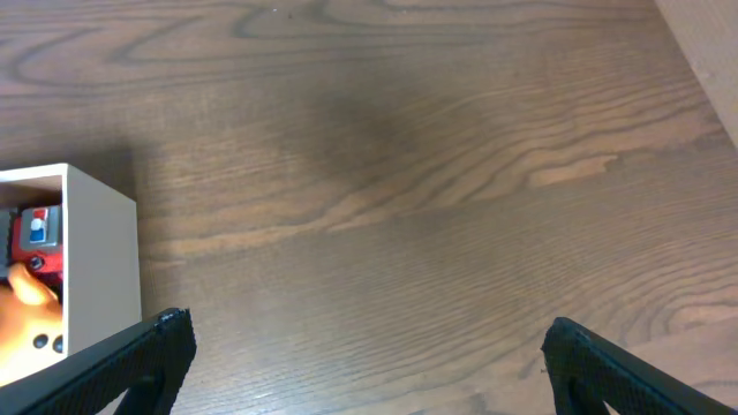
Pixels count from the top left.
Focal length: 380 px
EE-frame delta to the toy at [31, 349]: Left by 24 cm, then down by 13 cm, then forward by 13 cm.
